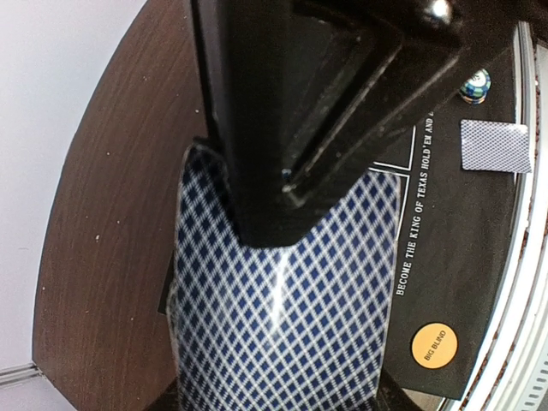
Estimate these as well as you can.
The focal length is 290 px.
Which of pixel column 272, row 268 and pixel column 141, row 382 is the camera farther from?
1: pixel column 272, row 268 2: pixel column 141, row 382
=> 2
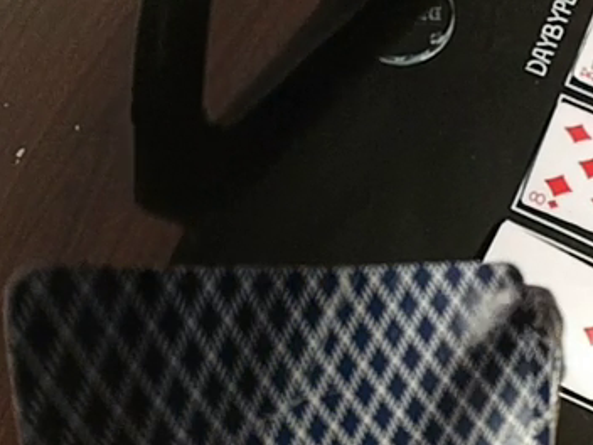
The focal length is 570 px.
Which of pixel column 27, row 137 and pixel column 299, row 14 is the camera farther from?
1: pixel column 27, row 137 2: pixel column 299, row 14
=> 1
